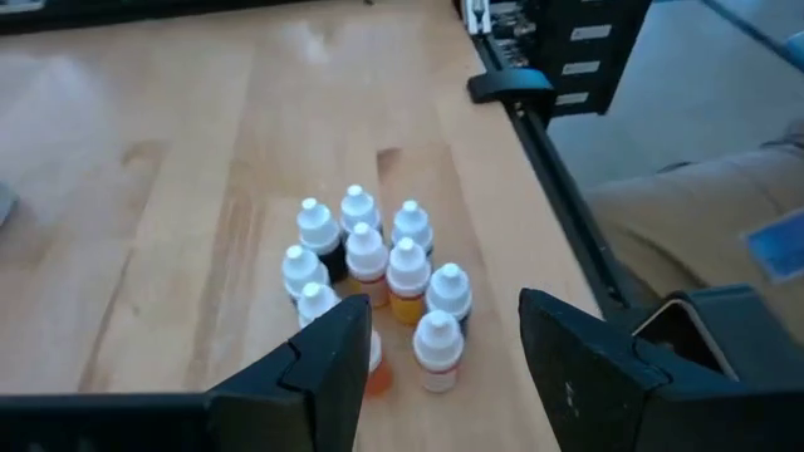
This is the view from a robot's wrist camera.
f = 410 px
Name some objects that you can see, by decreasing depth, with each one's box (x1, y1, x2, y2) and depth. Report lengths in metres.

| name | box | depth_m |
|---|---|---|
| black metal bracket | [467, 68, 557, 122] | 0.279 |
| black metal bracket | [474, 36, 647, 331] | 0.194 |
| small white-capped bottle | [340, 185, 382, 235] | 0.172 |
| small white-capped bottle | [296, 198, 348, 284] | 0.169 |
| small white-capped bottle | [392, 200, 433, 257] | 0.165 |
| small white-capped bottle | [347, 222, 389, 308] | 0.162 |
| small white-capped bottle | [386, 237, 431, 325] | 0.156 |
| small white-capped bottle | [281, 245, 329, 305] | 0.155 |
| small white-capped bottle | [426, 262, 472, 335] | 0.145 |
| small white-capped bottle | [298, 282, 340, 329] | 0.144 |
| small white-capped bottle | [412, 310, 465, 393] | 0.136 |

